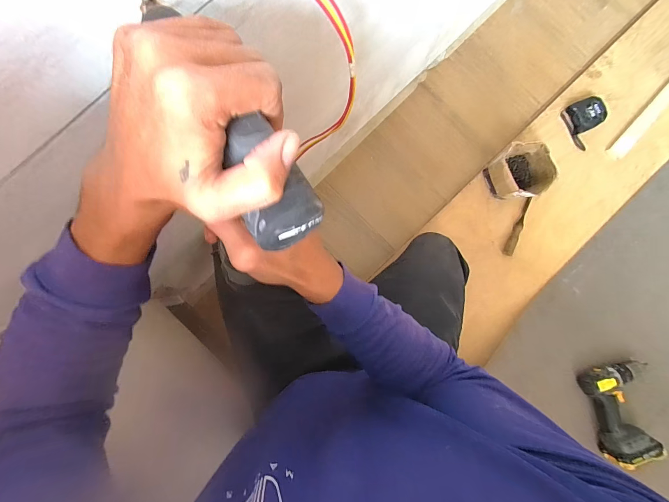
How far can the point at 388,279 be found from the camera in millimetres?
669

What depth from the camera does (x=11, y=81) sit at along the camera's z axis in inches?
7.85

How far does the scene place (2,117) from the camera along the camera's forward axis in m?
0.212

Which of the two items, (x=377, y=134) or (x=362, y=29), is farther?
(x=377, y=134)

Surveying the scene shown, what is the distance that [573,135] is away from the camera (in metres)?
0.857

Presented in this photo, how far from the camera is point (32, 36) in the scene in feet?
0.627

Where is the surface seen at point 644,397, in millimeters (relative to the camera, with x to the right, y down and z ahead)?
(824, 388, 823)

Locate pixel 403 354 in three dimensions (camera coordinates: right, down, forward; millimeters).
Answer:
(71, 106, 318)

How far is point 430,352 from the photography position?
0.335 metres

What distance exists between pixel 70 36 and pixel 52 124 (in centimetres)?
7.2

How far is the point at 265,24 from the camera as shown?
0.324 metres

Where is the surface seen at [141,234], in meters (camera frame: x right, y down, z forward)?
(-0.125, -0.011, 0.201)

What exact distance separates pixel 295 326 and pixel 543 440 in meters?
0.384

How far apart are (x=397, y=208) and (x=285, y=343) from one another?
0.493 metres

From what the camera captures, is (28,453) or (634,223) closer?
(28,453)

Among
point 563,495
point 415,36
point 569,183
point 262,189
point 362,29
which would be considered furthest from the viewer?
point 569,183

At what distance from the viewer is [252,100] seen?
16.7 centimetres

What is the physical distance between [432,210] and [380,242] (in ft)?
0.544

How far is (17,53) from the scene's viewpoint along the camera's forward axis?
7.54 inches

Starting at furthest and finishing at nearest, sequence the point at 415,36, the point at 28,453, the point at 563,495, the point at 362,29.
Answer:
the point at 415,36 > the point at 362,29 > the point at 28,453 > the point at 563,495

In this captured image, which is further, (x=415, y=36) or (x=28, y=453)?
(x=415, y=36)

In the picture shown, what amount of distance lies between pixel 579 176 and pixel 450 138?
0.354m
